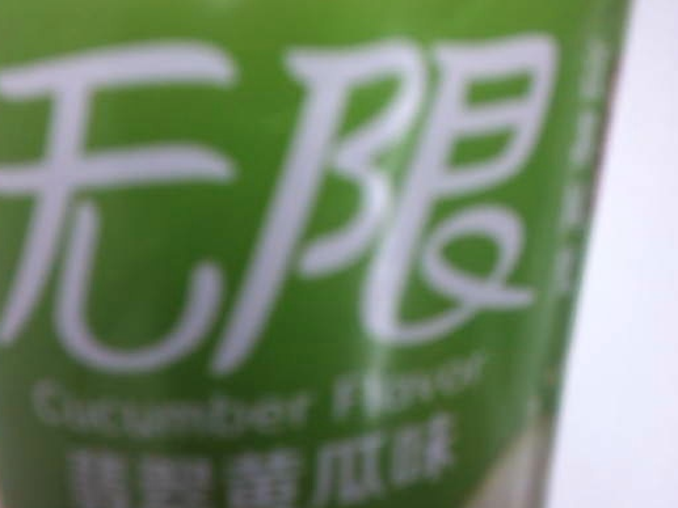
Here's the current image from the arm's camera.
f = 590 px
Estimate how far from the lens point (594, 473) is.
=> 10.4 inches
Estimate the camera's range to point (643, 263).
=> 9.9 inches
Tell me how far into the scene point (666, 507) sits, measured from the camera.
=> 10.2 inches
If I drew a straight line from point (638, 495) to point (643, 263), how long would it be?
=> 4.0 inches
